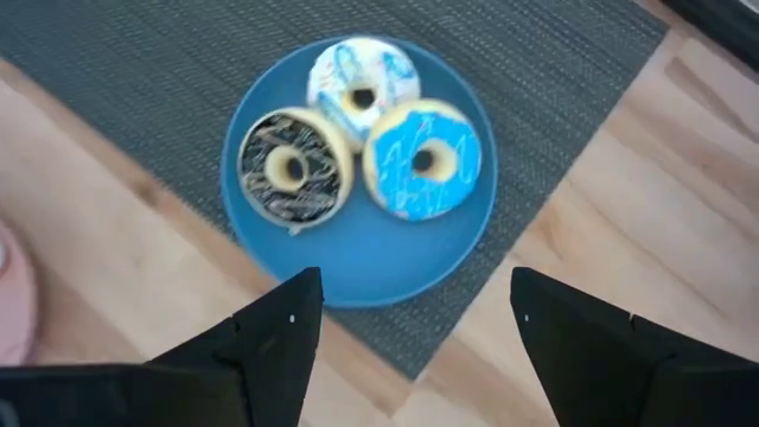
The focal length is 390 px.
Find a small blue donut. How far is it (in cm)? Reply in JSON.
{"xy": [415, 195], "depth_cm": 26.4}
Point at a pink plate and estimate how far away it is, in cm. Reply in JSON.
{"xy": [17, 274], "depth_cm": 30.0}
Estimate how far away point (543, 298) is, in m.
0.089
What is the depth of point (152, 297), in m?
0.304
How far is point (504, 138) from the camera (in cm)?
31.1
